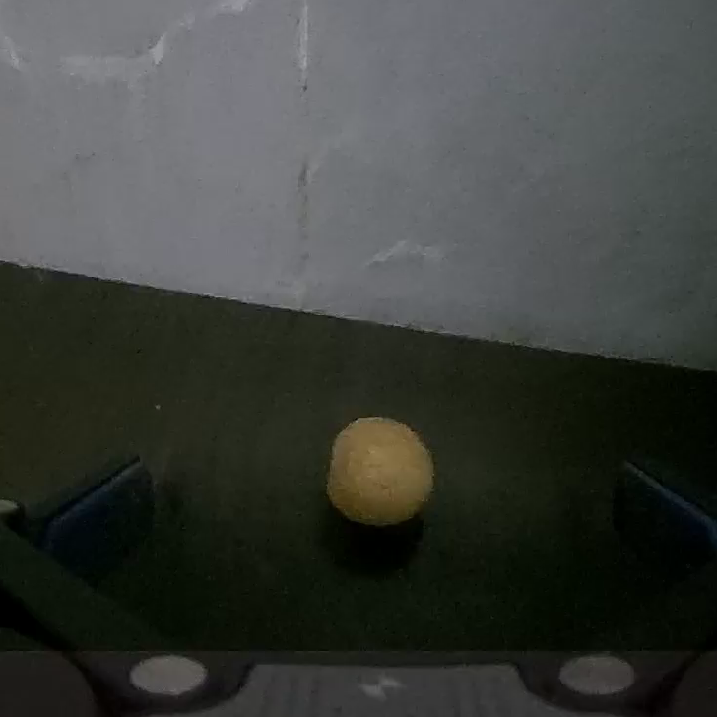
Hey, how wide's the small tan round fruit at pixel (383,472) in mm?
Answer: The span of the small tan round fruit at pixel (383,472) from edge to edge is 25 mm.
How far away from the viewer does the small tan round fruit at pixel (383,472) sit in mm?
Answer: From the viewpoint of this photo, the small tan round fruit at pixel (383,472) is 172 mm away.
